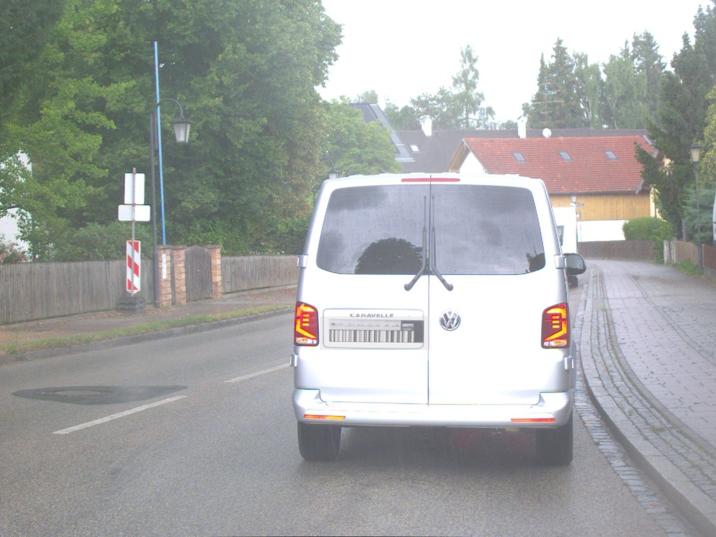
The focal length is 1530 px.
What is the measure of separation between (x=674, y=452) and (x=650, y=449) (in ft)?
2.75

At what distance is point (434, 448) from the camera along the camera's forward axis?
31.2ft

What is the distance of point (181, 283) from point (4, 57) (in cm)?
1447

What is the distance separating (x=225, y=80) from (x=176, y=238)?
4.50 m

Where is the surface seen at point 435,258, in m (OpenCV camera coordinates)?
(0.48, -0.06, 9.56)

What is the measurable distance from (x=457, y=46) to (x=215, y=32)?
104 ft

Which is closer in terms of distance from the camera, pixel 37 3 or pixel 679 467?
pixel 679 467

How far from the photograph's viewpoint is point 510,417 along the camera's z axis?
371 inches

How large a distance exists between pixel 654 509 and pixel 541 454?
878mm

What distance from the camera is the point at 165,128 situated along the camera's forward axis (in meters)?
39.1

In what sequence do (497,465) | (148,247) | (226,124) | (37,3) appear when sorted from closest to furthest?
1. (497,465)
2. (37,3)
3. (148,247)
4. (226,124)

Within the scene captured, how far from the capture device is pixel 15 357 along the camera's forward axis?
62.0ft

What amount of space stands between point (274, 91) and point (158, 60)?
153 inches

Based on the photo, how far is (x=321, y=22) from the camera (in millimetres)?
47035

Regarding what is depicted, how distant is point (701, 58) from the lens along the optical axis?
5562 centimetres

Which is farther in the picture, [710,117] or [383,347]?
[710,117]

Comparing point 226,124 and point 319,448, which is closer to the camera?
point 319,448

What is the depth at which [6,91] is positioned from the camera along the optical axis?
21.8m

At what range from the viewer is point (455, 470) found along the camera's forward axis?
375 inches

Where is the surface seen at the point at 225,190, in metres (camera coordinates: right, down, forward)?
(-3.50, -2.05, 40.37)

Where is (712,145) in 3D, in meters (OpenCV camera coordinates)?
(11.43, -3.93, 49.60)

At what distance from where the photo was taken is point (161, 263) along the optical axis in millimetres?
34200

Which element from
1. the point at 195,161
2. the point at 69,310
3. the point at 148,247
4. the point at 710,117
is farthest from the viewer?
the point at 710,117
